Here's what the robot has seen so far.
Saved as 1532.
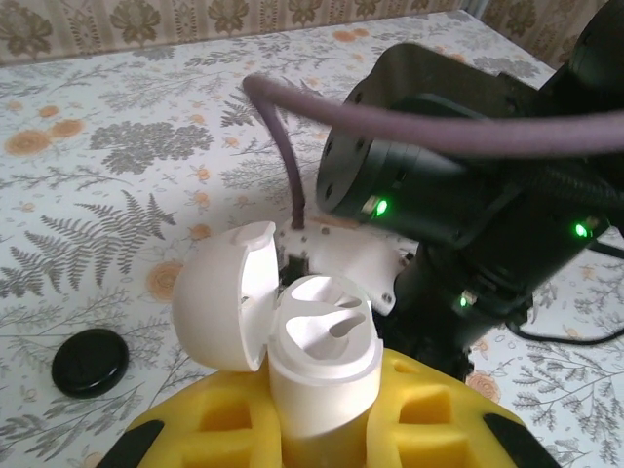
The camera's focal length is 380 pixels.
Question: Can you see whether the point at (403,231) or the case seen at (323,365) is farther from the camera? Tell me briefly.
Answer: Farther: the point at (403,231)

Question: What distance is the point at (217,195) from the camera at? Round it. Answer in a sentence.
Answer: It's roughly 40 centimeters from the lens.

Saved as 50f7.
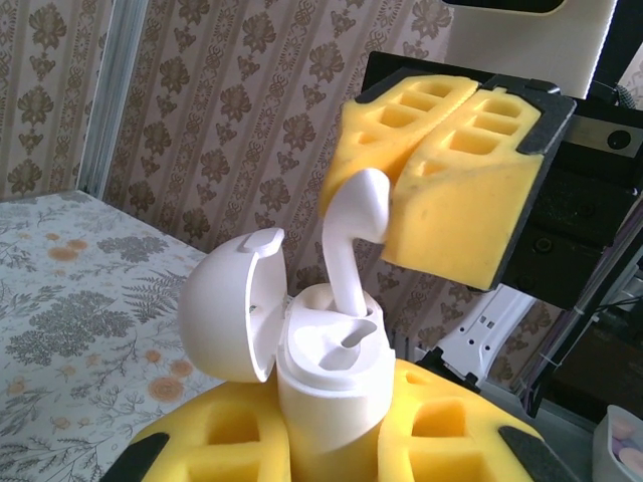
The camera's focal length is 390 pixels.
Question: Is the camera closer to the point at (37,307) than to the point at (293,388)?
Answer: nope

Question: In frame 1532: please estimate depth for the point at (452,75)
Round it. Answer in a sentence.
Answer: I'd estimate 13 centimeters.

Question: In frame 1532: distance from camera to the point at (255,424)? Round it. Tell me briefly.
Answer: Roughly 6 centimeters.

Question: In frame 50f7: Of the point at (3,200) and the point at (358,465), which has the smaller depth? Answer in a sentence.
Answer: The closer one is the point at (358,465).

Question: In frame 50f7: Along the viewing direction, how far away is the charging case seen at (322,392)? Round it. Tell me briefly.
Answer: 6 centimeters, roughly.

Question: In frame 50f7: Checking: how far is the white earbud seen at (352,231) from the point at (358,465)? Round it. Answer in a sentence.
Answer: The distance is about 4 centimeters.

